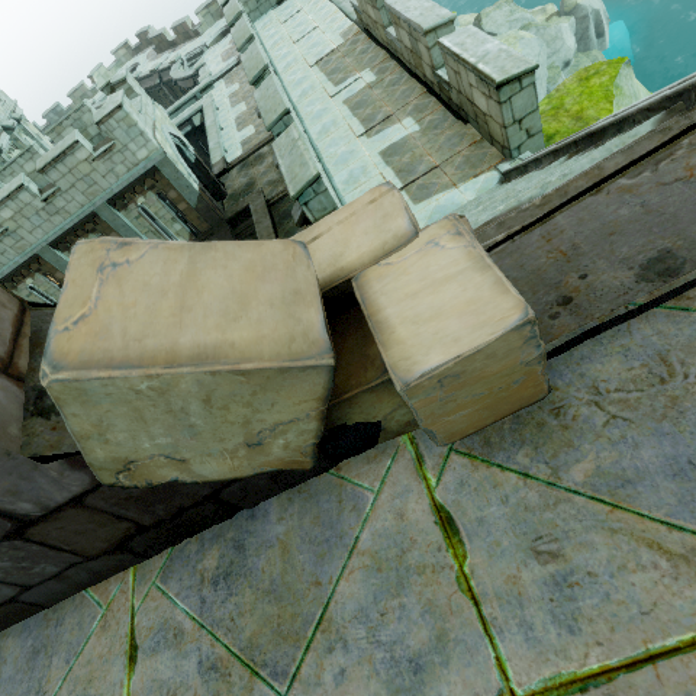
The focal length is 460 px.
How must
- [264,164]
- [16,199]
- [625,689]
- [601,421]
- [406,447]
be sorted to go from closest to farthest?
1. [625,689]
2. [601,421]
3. [406,447]
4. [16,199]
5. [264,164]

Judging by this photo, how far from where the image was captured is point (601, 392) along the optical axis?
1356 millimetres

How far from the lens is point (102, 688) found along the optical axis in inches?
59.7

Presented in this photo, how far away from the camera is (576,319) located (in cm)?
147

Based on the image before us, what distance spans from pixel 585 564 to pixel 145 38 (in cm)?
6212

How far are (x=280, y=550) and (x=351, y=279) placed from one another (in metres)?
0.93

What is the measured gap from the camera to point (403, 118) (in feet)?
34.0

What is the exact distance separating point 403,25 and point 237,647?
11.5 metres

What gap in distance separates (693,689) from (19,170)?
83.3 ft

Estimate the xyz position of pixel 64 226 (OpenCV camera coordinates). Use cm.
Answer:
(-1144, -483, 1854)

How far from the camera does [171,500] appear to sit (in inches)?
58.9

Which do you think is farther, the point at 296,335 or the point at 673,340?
the point at 673,340

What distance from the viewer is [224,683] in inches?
53.0

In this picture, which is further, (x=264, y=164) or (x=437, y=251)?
(x=264, y=164)

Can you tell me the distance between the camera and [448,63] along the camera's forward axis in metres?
8.47

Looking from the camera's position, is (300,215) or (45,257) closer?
(300,215)

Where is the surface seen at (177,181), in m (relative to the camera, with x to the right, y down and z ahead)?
(-6.80, -6.53, 18.57)

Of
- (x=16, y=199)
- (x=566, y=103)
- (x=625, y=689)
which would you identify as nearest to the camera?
(x=625, y=689)

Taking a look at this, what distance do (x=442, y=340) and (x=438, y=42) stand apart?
29.9 feet

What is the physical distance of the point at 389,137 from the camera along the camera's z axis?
1023 cm

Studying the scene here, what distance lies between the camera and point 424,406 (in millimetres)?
1199

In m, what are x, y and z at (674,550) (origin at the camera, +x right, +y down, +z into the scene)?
(0.75, 0.47, 1.08)

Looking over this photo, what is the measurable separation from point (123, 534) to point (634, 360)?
1.74 m
